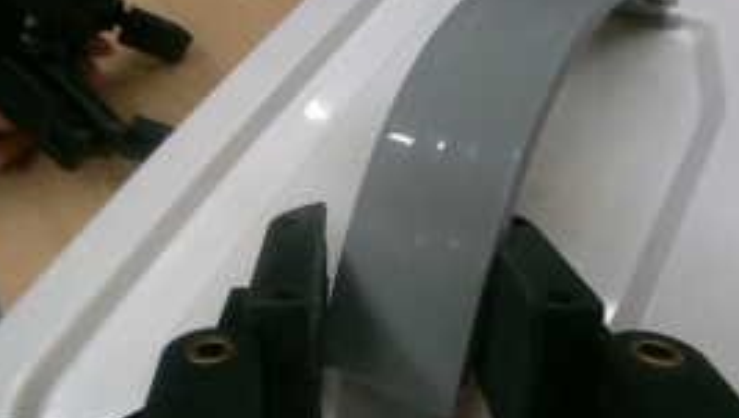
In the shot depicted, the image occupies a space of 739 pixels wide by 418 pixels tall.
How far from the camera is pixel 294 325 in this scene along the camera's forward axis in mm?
74

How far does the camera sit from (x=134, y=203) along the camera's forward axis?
7.18 inches

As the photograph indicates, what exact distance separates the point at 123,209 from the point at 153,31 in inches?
8.23

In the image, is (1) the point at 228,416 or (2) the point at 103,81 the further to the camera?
(2) the point at 103,81

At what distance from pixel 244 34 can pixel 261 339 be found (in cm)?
34.5

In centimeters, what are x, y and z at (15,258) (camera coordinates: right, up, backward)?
(-17.8, -2.5, -29.1)

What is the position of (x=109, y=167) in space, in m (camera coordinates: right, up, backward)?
(-0.143, 0.023, -0.323)

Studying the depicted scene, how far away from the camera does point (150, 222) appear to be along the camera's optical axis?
0.176 metres

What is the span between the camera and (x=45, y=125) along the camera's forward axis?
0.259m

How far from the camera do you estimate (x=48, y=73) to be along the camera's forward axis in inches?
10.49

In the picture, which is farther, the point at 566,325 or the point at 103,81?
the point at 103,81

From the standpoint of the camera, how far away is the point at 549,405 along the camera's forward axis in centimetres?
7.5

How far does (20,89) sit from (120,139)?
0.150 ft

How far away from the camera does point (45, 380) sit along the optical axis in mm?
149

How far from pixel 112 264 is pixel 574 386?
13.6cm

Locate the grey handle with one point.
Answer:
(444,214)

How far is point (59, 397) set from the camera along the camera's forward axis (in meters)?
0.150
